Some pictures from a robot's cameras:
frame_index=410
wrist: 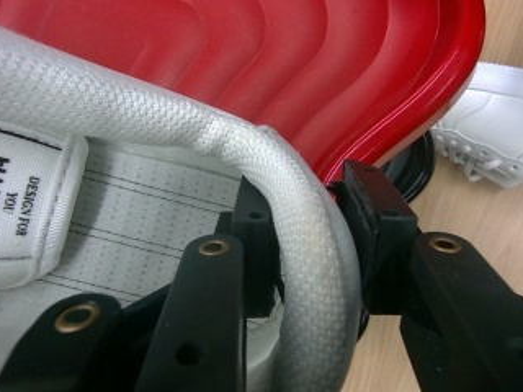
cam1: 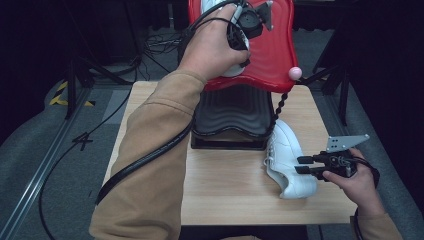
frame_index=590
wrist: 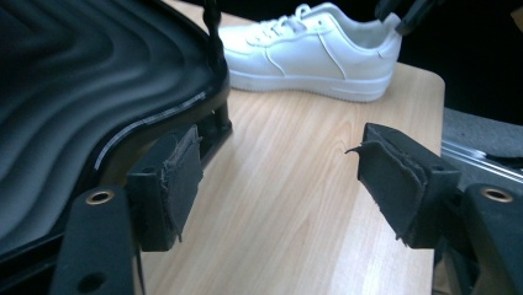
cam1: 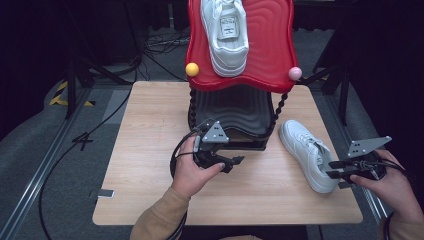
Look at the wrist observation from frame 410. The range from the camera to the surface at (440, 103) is 15.2 cm.
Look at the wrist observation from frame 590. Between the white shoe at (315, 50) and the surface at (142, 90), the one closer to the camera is the surface at (142, 90).
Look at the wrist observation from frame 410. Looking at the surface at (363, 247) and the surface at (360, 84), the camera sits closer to the surface at (363, 247).
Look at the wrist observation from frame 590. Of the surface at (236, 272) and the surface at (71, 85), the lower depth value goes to the surface at (71, 85).
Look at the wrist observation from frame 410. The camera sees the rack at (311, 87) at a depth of 16.6 cm.
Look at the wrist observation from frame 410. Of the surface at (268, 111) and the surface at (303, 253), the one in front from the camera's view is the surface at (303, 253).
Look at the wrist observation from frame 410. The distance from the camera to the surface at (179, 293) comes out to 6.3 cm.
